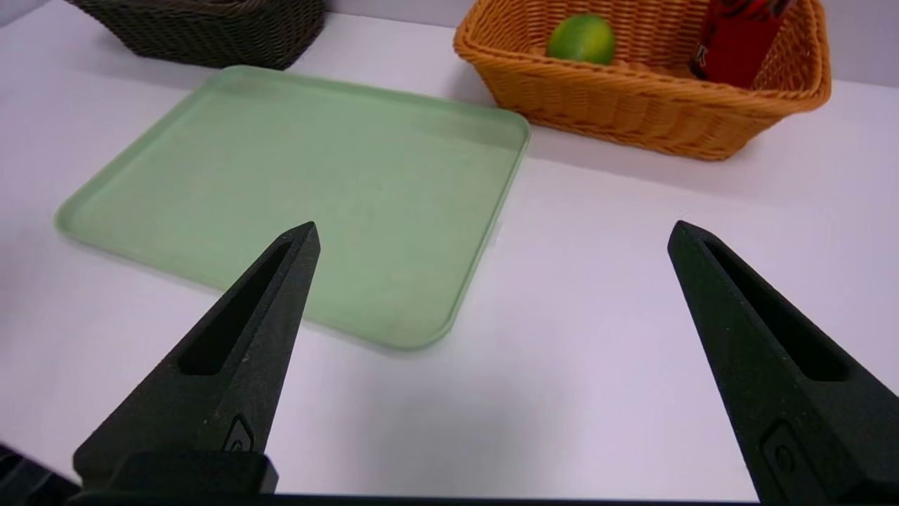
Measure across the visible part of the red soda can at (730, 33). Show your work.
True size ≈ 5.3 cm
Endpoints: (704, 25), (770, 46)
Size in pixels = √((770 − 704)² + (46 − 25)²) = 69 px
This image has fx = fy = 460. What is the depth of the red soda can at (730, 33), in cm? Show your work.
Distance from the camera = focal length × true size / size in pixels = 460 × 5.3 / 69 = 35.3 cm
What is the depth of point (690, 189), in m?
0.389
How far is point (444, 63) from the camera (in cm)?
52.3
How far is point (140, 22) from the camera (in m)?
0.500
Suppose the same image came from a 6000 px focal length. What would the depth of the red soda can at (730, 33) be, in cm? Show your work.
Distance from the camera = focal length × true size / size in pixels = 6000 × 5.3 / 69 = 460.9 cm
